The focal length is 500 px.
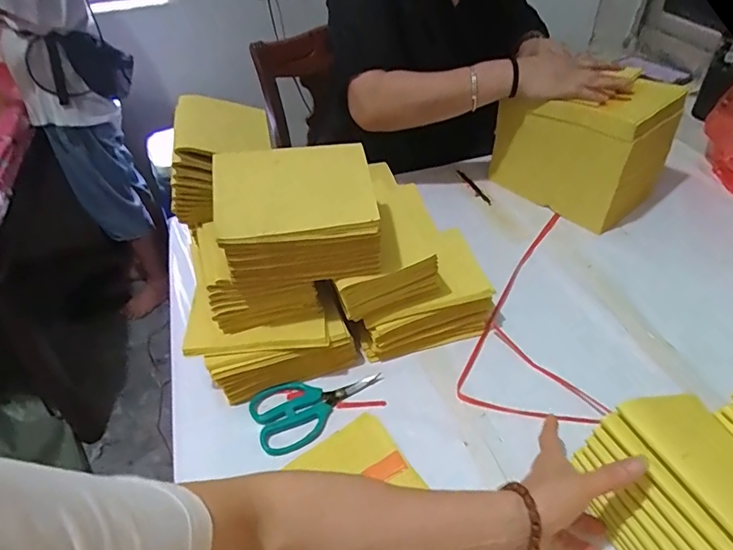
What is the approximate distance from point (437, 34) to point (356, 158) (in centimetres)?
60.2

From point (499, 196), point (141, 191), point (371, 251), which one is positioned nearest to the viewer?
point (371, 251)

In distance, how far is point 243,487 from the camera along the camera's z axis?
333 mm

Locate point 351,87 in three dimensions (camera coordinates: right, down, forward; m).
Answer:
(-0.024, -0.295, 0.781)

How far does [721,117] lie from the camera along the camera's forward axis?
871 mm

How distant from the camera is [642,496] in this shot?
41.9 centimetres

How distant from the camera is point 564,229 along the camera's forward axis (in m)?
0.809

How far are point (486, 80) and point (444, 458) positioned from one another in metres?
0.562

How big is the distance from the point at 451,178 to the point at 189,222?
0.545 metres

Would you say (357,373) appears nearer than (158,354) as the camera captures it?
Yes

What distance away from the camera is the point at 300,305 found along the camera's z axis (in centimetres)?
57.4

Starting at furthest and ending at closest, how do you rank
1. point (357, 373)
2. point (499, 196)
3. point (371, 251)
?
1. point (499, 196)
2. point (357, 373)
3. point (371, 251)

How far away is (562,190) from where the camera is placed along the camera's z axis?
827mm

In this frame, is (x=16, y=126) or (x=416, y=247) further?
(x=16, y=126)

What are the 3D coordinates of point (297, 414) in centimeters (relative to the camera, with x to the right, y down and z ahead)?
(-7.9, 16.0, 56.9)

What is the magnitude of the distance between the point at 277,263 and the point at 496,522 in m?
0.308

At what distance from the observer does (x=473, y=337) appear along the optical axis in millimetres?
641

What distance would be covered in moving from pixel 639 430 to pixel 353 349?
1.018 feet

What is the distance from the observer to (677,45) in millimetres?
1115

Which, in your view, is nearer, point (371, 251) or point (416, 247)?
point (371, 251)

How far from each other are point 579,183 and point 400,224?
339mm

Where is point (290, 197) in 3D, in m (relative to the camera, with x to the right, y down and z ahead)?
(-0.087, -0.089, 0.570)

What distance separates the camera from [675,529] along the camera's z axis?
0.399 m
